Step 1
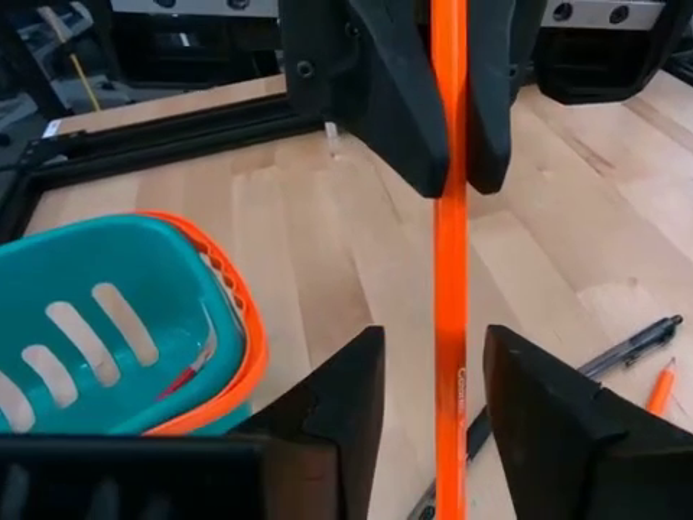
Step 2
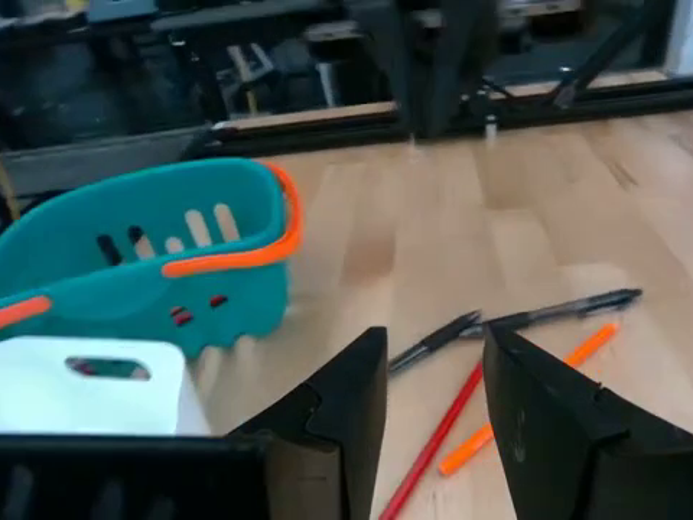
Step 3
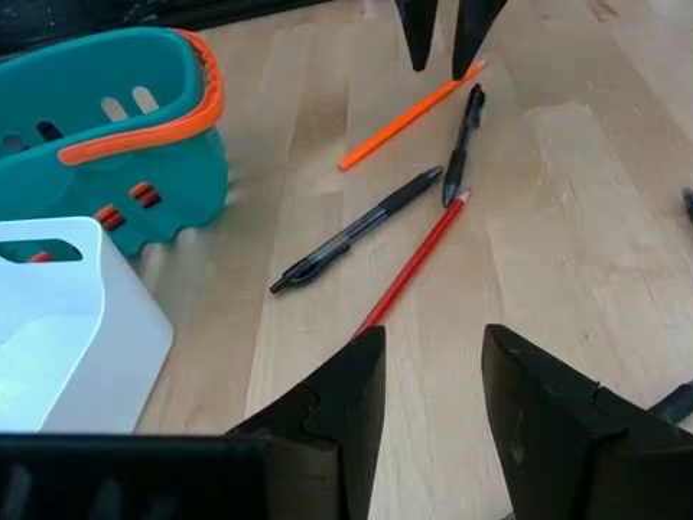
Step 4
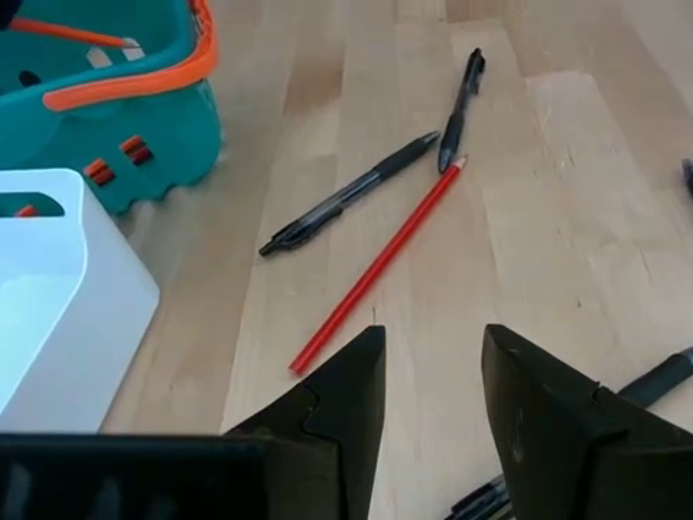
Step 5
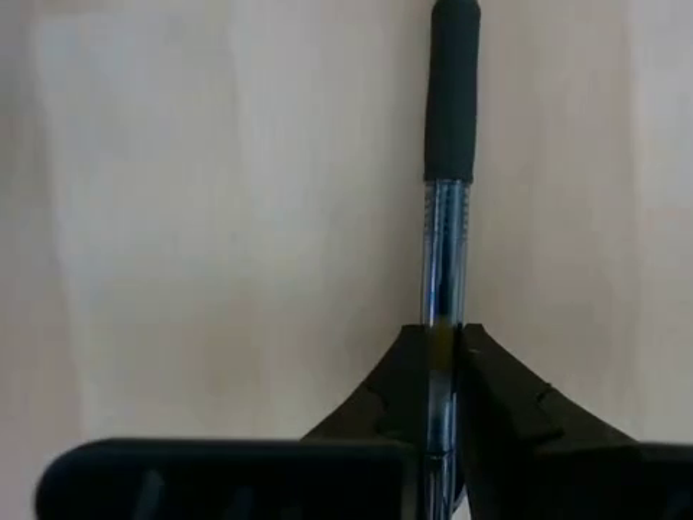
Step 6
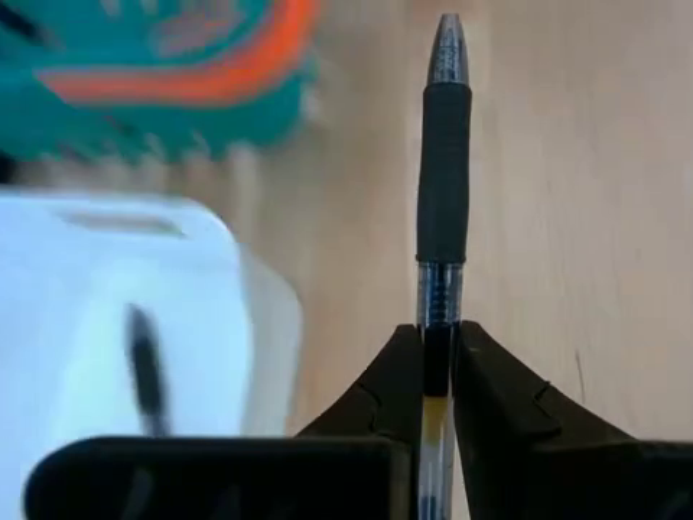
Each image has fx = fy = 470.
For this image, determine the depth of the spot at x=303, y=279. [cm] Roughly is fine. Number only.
23

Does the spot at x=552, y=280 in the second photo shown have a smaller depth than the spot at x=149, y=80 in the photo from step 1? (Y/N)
N

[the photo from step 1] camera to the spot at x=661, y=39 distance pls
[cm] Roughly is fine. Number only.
15

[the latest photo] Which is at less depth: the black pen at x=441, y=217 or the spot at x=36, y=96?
black pen at x=441, y=217

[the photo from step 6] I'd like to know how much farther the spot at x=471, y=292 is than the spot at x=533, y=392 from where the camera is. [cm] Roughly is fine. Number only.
14

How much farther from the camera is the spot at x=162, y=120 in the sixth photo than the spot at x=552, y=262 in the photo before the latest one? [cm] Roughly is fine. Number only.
11

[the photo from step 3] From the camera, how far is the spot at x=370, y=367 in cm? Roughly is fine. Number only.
8

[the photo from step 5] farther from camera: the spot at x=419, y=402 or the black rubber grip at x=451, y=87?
black rubber grip at x=451, y=87

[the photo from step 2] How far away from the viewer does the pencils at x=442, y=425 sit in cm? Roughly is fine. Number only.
28

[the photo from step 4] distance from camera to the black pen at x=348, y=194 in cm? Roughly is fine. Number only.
30

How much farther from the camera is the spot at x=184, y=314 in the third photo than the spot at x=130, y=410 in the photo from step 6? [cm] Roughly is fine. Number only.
7

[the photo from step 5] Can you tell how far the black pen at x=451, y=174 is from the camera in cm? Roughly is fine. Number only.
10

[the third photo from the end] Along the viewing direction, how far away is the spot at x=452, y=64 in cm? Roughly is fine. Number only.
37

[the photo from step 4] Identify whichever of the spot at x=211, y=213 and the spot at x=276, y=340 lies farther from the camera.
spot at x=211, y=213

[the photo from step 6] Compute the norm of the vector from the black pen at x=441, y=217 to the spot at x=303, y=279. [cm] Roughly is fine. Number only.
15

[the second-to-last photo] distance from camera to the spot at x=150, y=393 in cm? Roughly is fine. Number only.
12

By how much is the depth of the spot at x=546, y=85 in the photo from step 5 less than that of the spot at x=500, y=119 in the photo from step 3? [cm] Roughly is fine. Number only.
25

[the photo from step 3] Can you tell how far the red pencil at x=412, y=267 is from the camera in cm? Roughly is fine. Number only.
28

